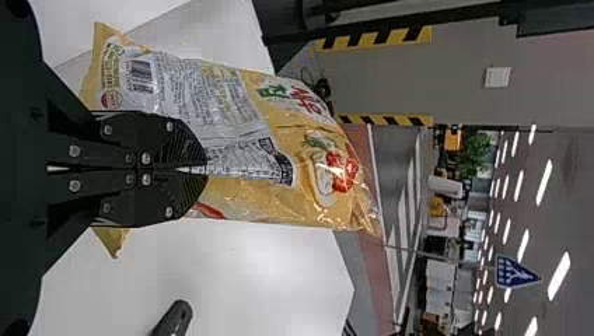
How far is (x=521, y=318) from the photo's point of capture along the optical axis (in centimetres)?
713.5

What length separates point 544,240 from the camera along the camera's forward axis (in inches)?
247.69

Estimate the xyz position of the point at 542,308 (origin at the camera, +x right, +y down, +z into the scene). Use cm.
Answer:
(482.9, 285.2, 604.8)

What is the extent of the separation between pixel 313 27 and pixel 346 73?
40.5 cm

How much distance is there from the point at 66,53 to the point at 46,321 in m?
0.260

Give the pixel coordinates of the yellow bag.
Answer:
(224,104)

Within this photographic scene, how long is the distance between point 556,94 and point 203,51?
83.00 inches

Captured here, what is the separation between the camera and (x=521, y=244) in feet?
25.460

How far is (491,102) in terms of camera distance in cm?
193.0

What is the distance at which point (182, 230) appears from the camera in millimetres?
430

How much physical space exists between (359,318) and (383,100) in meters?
3.088

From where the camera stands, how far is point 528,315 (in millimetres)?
6746

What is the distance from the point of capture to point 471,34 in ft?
5.866

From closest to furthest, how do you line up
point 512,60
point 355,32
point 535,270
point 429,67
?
point 355,32 → point 512,60 → point 429,67 → point 535,270

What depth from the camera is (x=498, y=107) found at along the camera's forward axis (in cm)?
192.8

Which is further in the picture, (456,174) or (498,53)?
(456,174)

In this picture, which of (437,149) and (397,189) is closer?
(397,189)

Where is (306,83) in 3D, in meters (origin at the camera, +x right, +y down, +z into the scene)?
(0.030, -0.588, 2.145)
